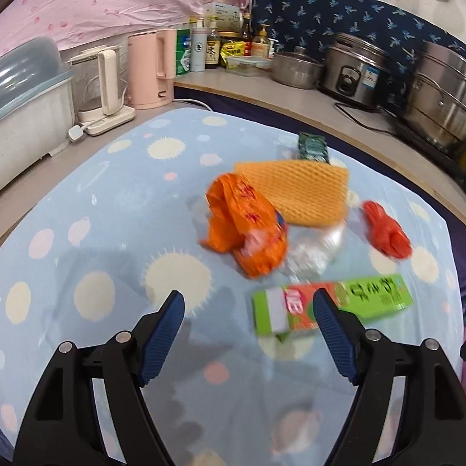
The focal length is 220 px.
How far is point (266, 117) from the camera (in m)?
0.49
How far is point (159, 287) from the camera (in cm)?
18.6
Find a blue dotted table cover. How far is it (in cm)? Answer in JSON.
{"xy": [96, 257], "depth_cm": 19.0}
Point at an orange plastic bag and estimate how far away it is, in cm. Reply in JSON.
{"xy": [245, 225], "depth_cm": 17.9}
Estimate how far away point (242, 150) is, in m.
0.34
